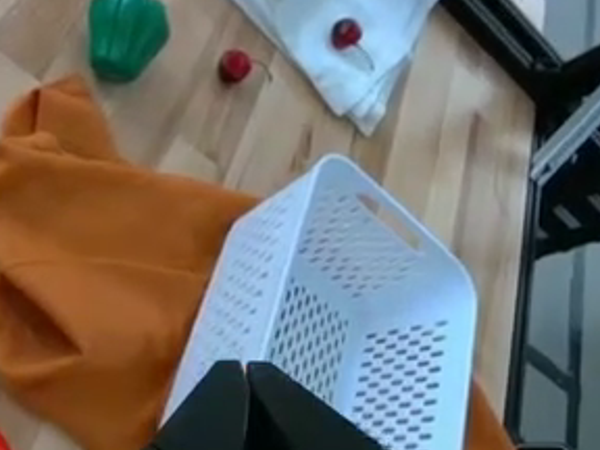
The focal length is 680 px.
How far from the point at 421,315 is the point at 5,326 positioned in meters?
0.27

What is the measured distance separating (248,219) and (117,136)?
9.5 cm

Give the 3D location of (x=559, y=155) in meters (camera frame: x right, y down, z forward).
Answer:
(0.265, -0.070, 0.759)

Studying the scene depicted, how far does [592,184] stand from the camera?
87.5 cm

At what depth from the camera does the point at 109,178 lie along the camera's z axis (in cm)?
36.6

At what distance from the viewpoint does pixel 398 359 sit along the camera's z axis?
44.8 centimetres

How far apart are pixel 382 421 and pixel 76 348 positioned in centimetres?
20.9

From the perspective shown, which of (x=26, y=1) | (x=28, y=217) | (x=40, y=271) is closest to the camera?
(x=40, y=271)

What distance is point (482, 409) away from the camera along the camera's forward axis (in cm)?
49.7

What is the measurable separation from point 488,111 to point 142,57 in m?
0.44

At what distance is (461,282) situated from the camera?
1.454ft

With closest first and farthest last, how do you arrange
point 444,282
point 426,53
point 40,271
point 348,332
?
1. point 40,271
2. point 444,282
3. point 348,332
4. point 426,53

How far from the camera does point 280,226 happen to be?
0.36 m

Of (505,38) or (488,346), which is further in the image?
(505,38)

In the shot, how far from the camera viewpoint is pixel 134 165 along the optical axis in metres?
0.39

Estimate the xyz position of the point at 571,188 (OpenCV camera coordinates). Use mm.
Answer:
(324, -42, 884)

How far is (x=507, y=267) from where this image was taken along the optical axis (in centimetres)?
66.2

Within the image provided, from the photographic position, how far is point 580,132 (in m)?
0.76

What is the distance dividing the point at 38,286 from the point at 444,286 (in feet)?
0.85

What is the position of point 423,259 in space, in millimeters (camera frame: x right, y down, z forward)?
(76, 23, 442)

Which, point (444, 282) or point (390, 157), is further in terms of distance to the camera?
point (390, 157)

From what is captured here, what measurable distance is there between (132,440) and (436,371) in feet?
0.63

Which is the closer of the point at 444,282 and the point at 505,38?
the point at 444,282
